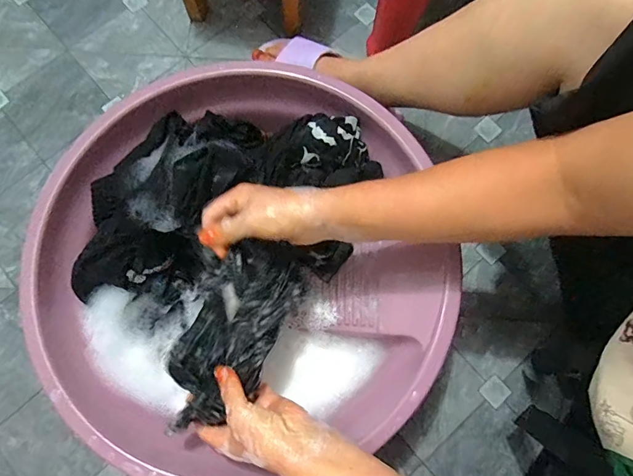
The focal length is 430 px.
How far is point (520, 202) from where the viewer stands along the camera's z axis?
1.119ft

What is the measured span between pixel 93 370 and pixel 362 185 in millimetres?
371

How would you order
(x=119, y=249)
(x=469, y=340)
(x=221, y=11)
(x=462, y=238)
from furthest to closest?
(x=221, y=11), (x=469, y=340), (x=119, y=249), (x=462, y=238)

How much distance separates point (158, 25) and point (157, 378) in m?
0.585

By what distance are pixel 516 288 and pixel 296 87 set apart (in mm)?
427

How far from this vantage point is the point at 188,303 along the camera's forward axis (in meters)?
0.528

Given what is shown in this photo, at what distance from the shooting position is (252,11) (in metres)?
0.727

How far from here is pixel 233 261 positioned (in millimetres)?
427

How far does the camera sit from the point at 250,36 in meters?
0.726

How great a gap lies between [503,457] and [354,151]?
0.462m

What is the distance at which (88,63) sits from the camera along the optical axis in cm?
71.6

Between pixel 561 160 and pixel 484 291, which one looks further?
pixel 484 291

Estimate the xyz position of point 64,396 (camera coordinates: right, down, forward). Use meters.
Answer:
(-0.264, 0.166, 0.447)

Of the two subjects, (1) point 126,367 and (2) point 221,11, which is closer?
(1) point 126,367

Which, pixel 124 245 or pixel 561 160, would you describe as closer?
pixel 561 160

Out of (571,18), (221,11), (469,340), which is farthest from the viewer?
(221,11)

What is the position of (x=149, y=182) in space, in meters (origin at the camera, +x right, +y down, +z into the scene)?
(-0.162, -0.054, 0.414)

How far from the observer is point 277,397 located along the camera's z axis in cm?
44.5

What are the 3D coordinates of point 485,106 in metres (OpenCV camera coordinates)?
(0.175, -0.136, 0.441)

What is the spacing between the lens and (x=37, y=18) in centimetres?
73.5

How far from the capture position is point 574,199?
32.2 centimetres

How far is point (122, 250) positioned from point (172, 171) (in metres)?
0.143

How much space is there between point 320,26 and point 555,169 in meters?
0.538
